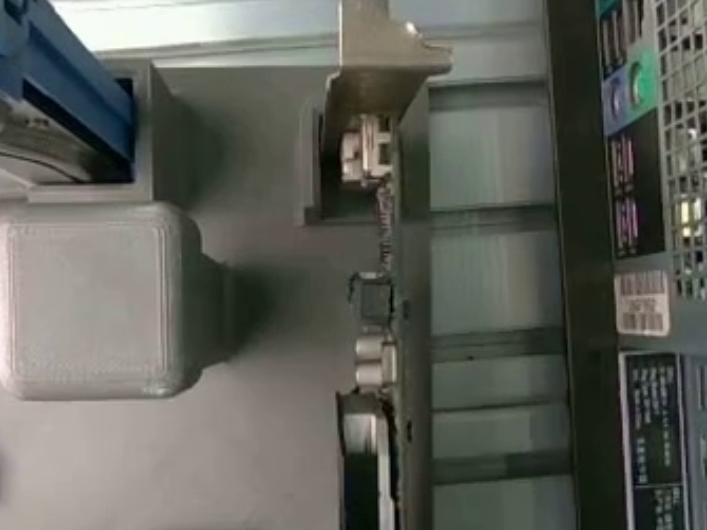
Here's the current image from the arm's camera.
What is the Euclidean distance between the spot at [5, 15] and the spot at [530, 514]? Use inches. Number only.
8.2
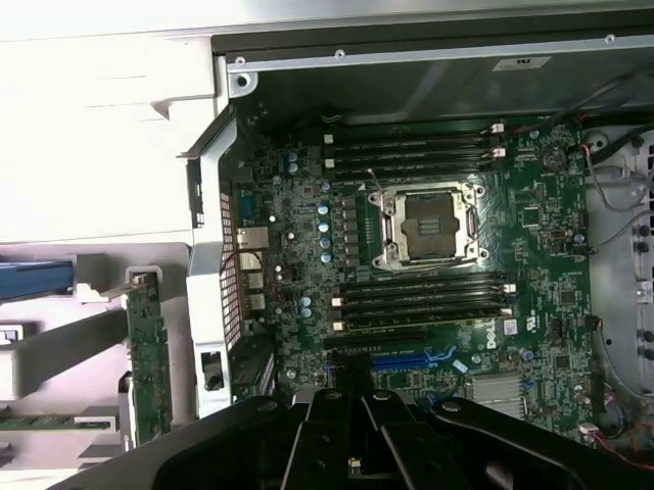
What is the Euclidean distance between the CPU socket at [426, 227] and the gpu at [149, 359]? Use inches. Number only.
9.9
